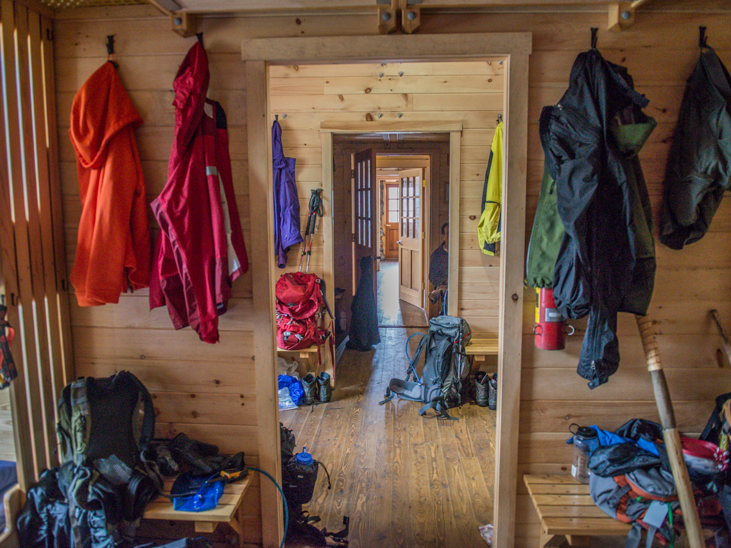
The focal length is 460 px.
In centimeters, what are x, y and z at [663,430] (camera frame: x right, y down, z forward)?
(104, 55, 161)

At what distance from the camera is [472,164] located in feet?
11.5

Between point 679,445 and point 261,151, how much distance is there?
5.92 feet

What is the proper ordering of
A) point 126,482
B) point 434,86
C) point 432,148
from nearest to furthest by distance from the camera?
point 126,482
point 434,86
point 432,148

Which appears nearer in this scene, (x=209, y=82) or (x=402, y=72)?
(x=209, y=82)

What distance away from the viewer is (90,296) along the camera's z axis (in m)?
1.67

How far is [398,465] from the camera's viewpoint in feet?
8.89

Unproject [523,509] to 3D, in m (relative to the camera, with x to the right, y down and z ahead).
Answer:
(0.64, 0.96, 1.88)

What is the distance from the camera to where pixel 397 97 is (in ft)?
11.5

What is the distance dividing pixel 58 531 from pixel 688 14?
2.88m

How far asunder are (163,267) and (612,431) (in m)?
1.85

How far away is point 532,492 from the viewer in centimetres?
175

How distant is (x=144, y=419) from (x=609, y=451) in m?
1.74

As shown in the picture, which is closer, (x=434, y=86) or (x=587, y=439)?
(x=587, y=439)

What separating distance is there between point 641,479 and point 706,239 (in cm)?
92

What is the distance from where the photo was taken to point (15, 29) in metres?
1.64

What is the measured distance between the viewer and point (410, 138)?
16.0 ft

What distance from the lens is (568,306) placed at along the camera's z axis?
5.00 ft

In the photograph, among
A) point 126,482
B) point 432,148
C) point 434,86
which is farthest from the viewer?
point 432,148

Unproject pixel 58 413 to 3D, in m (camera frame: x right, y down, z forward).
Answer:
(-1.17, 0.53, 1.77)

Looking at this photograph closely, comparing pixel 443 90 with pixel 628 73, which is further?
pixel 443 90

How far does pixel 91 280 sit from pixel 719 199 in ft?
7.30

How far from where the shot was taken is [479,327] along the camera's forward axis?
143 inches
